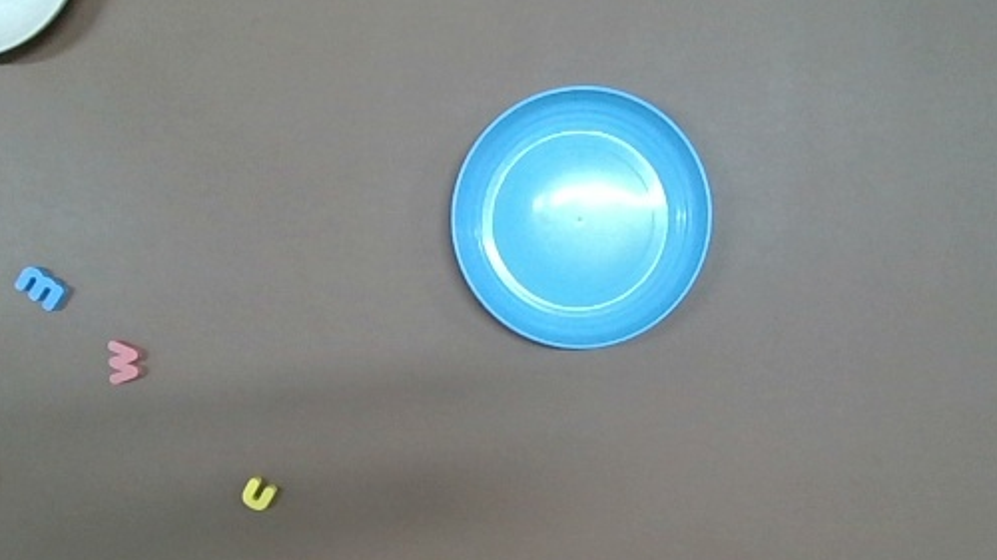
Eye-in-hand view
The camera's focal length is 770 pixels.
The span of the blue plate at 581,194 from edge to edge is 19 centimetres.
Seen from the camera, the blue plate at 581,194 lies at a depth of 60 centimetres.
